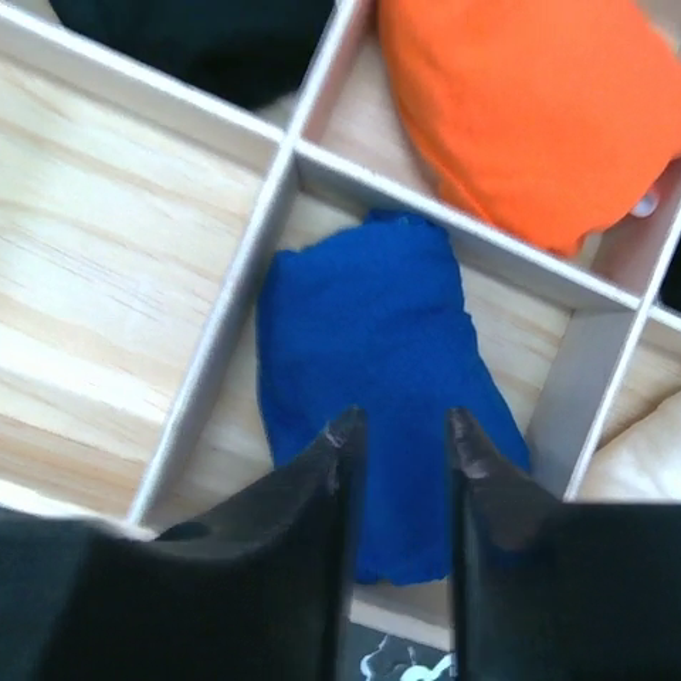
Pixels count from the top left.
Query: gripper pushed 0.13 m where it points... still short of the fabric at (551,112)? Format: JSON
Result: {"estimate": false}
Query: Lateral shift needed to align the end effector with the wooden tray at (71,202), in meters? Format: JSON Use signs: + is left.
Result: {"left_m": 0.105}
Query: How far must the end effector move forward until its tips are level with the wooden tray at (71,202), in meters? Format: JSON
Result: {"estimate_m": 0.077}
Query: Work out how far left or right the fabric at (551,112) is from the claw. (Unit: meters) Format: JSON Use signs: + is left.
Result: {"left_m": -0.041}
